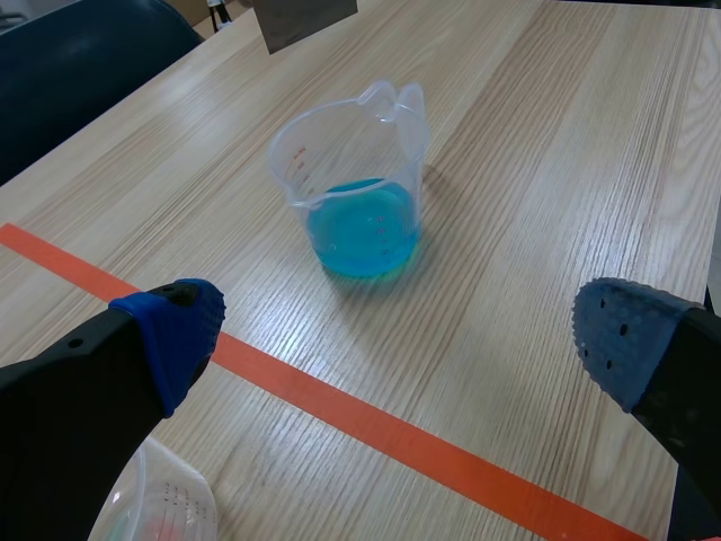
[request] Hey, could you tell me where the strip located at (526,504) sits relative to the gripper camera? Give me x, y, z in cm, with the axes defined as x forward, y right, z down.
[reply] [20.3, 7.5, 10.4]
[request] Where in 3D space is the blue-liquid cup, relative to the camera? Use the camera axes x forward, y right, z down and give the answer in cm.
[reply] [31.2, -1.2, -8.4]
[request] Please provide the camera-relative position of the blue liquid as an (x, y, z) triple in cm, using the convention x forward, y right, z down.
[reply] [26.0, 0.0, -2.7]
